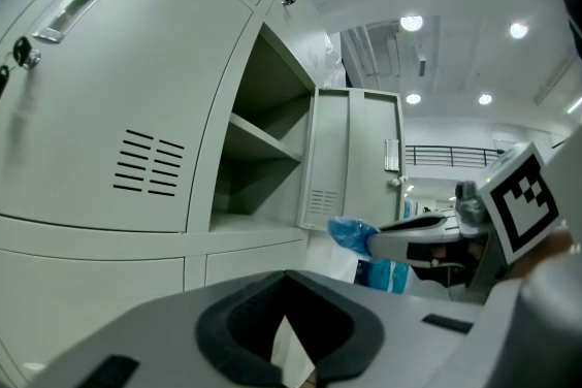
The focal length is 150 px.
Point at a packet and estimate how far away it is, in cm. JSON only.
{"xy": [352, 236], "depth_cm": 17.4}
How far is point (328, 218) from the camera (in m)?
0.39
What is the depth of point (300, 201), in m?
0.41
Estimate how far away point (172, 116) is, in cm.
14.4
